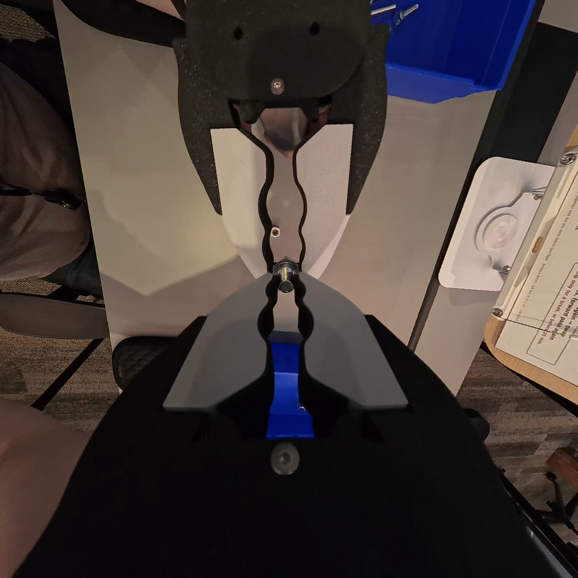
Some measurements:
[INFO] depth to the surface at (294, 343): 48.3 centimetres
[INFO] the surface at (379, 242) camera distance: 42.4 centimetres
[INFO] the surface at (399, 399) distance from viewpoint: 6.6 centimetres
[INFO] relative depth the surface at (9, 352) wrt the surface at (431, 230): 71.7 centimetres
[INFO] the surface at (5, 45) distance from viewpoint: 39.4 centimetres
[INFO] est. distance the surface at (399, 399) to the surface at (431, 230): 44.5 centimetres
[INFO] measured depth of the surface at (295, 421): 53.6 centimetres
